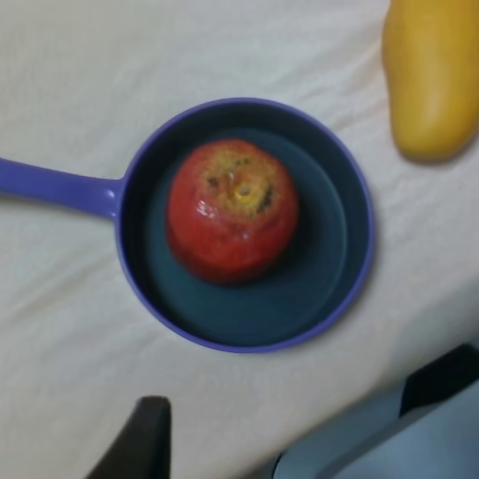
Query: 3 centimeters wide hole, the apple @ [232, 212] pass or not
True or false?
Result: false
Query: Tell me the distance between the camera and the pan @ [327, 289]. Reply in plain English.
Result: The distance between the camera and the pan @ [327, 289] comes out to 35.2 centimeters.
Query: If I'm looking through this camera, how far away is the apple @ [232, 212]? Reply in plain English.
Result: As far as I can tell, the apple @ [232, 212] is 29.5 centimeters from the camera.
